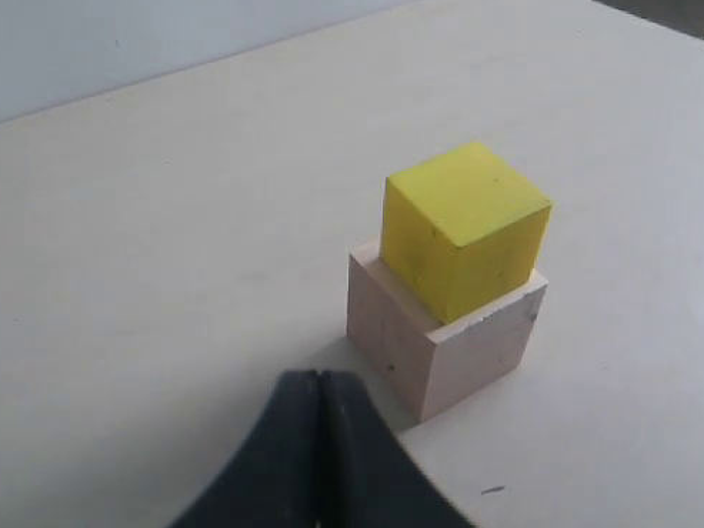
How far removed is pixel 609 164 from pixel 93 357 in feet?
1.414

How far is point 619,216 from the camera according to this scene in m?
0.552

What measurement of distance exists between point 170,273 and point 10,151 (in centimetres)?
20.6

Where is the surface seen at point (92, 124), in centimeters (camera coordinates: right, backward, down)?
(-22.8, -60.5, -12.2)

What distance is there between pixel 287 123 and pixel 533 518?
38.2 cm

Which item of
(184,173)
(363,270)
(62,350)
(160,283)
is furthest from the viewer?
(184,173)

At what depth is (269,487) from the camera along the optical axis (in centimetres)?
8.1

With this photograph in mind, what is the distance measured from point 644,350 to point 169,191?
0.361 m

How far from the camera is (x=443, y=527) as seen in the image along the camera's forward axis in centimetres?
7.4

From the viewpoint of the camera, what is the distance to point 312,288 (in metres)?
0.489

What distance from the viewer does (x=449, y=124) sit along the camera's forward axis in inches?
24.72

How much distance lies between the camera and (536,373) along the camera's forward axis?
0.451m

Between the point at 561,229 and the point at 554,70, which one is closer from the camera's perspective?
the point at 561,229

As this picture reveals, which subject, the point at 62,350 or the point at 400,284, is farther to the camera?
the point at 62,350

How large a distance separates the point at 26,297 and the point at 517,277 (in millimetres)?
323

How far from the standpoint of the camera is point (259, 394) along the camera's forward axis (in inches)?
16.90

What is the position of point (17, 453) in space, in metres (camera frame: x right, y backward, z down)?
(-0.189, -0.396, 0.107)

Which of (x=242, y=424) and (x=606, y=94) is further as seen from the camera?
(x=606, y=94)

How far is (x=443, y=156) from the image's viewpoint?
0.368m

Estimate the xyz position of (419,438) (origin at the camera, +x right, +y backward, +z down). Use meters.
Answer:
(0.039, -0.415, 0.101)

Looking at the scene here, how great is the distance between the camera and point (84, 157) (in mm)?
575

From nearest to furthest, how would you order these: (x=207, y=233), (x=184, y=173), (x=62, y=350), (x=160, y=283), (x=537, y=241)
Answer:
(x=537, y=241) → (x=62, y=350) → (x=160, y=283) → (x=207, y=233) → (x=184, y=173)

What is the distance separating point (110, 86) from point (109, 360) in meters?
0.312
